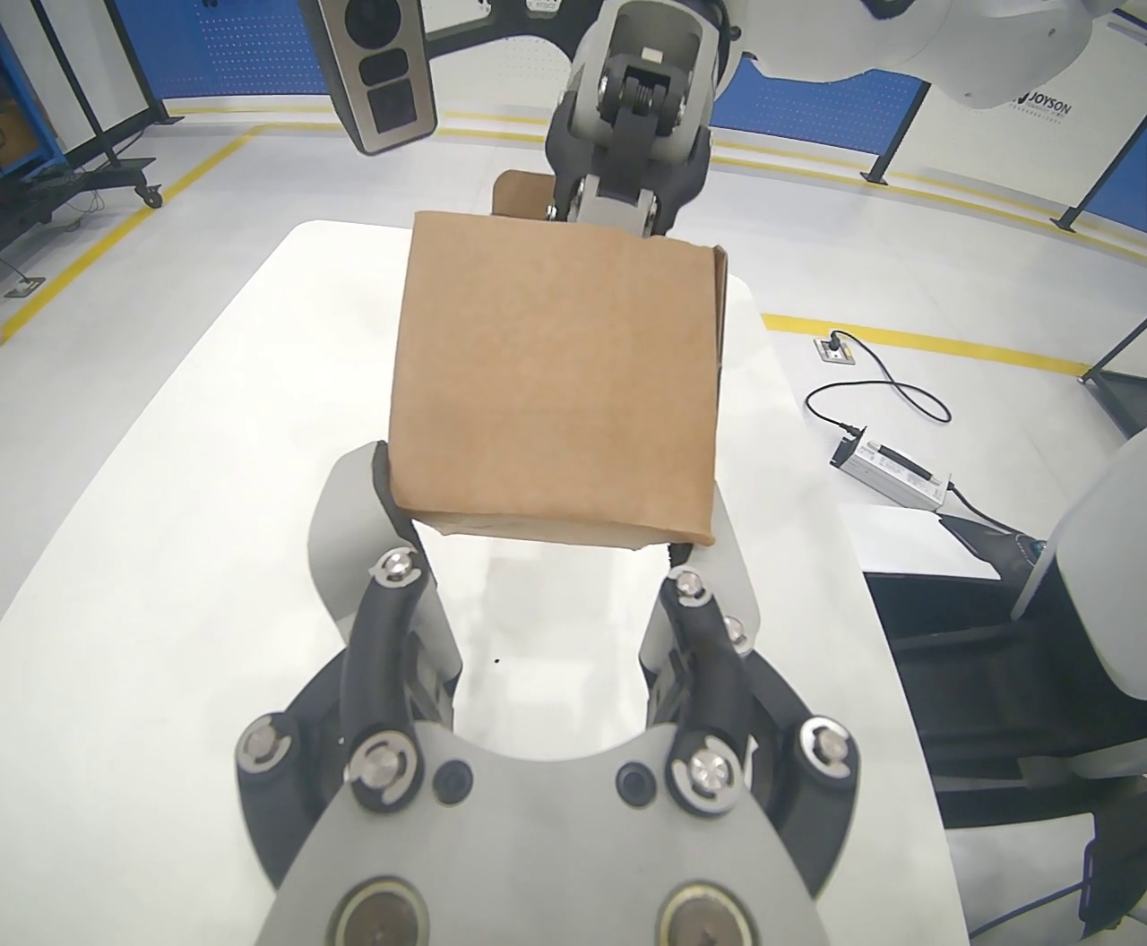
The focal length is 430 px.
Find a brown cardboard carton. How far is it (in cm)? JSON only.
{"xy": [556, 377], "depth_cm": 10.0}
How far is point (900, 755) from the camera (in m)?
0.25
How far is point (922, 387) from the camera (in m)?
1.39
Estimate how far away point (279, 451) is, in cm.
33.8
